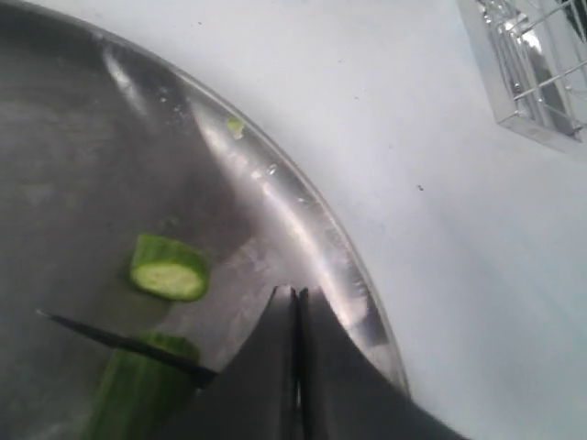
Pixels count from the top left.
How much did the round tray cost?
I can't tell from the photo.

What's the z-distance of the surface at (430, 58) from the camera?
The distance between the lens and the surface at (430, 58) is 32.6 centimetres.

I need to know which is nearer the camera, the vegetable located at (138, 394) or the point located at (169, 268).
Measured from the camera, the closer of the vegetable located at (138, 394) and the point located at (169, 268) is the vegetable.

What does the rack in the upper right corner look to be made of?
It looks like it is made of shiny metal wire.

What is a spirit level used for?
Checking whether a surface is level.

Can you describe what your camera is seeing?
I see a round metal tray or pan holding cut pieces of a green vegetable that looks like cucumber, on a white surface with a wire rack in the corner and dark gripper fingers in front.

